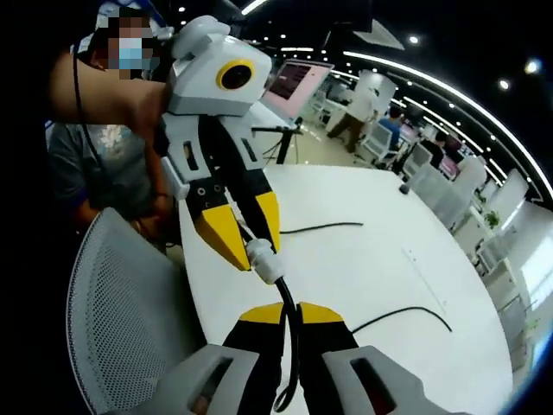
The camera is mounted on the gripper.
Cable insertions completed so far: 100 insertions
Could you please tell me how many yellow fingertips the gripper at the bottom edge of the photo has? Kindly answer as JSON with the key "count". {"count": 2}
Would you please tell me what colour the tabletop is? White
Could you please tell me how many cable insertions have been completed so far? So far, 100 insertions have been completed.
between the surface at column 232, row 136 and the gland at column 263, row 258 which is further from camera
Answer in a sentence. Of the surface at column 232, row 136 and the gland at column 263, row 258, the one sitting further away is the surface at column 232, row 136.
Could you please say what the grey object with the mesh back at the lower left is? A mesh-backed chair
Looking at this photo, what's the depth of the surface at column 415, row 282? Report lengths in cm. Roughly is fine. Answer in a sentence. Judging by eye, the surface at column 415, row 282 is 41 cm from the camera.
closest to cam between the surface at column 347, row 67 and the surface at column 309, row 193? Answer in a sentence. For the surface at column 347, row 67 versus the surface at column 309, row 193, closer to the camera is the surface at column 309, row 193.
